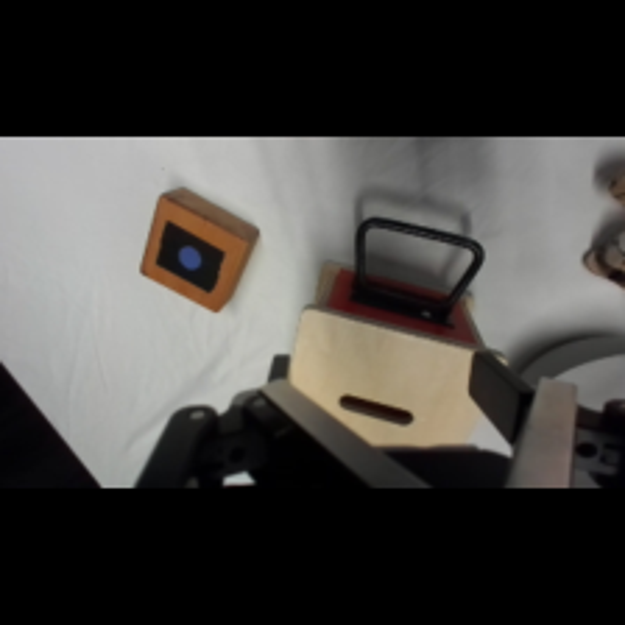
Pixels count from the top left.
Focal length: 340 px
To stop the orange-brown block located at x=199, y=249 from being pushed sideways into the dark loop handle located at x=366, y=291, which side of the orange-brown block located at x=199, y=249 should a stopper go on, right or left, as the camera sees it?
right

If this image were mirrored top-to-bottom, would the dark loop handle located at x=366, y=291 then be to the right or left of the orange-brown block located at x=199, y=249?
right

